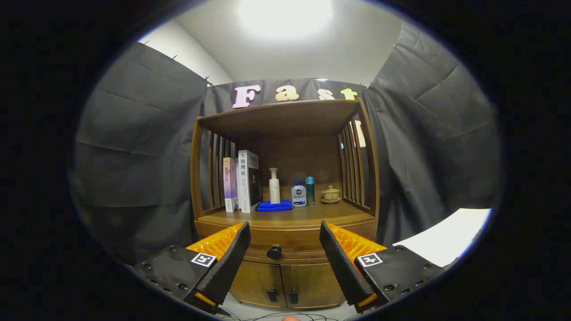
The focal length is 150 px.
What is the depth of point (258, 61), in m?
2.239
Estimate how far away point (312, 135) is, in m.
0.718
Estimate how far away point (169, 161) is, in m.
0.767
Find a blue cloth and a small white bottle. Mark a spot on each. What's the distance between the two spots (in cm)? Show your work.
Blue cloth: pixel (282, 206), depth ≈ 55.0 cm
Small white bottle: pixel (274, 182), depth ≈ 62.1 cm
Gap across the image ≈ 10.9 cm
Depth gap = 62.1 - 55.0 = 7.1 cm
Distance = √(gap across the image² + depth gap²) = √(10.9² + 7.1²) = 13.0 cm
